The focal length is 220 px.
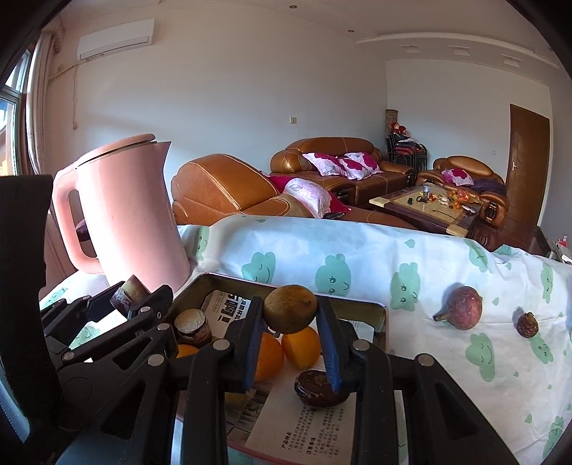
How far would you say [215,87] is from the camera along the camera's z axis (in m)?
1.764

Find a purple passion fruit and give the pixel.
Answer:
(463, 308)

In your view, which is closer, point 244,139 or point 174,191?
point 174,191

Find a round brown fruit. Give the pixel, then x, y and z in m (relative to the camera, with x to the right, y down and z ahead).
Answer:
(290, 308), at (0.001, 0.030, 0.105)

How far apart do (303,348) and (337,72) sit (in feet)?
12.270

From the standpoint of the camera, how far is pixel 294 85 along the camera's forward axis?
228.0 cm

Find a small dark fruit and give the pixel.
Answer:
(527, 324)

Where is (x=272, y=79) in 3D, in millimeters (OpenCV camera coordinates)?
(-203, -2010, 2086)

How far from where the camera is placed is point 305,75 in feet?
7.582

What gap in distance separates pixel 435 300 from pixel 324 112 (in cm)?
321.9

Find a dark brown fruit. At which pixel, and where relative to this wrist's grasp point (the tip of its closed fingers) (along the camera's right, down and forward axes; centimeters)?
(318,393), offset (2.0, 6.7, -0.1)

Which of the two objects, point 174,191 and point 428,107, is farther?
point 428,107

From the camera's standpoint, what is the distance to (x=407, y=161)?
3259 mm

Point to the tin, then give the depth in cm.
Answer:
(229, 281), 23.2 cm

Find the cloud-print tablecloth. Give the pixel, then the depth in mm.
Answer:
[358,261], 253 mm

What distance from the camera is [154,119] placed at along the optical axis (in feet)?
5.050

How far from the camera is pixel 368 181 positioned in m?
2.367

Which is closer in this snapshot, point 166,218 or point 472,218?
point 166,218

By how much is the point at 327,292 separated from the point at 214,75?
2482 mm

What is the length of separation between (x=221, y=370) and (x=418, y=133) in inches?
183.70

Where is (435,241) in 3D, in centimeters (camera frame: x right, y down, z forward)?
(18.8, -0.6, 23.8)

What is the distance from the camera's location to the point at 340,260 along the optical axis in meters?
0.258

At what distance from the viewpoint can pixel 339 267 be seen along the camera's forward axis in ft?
0.851
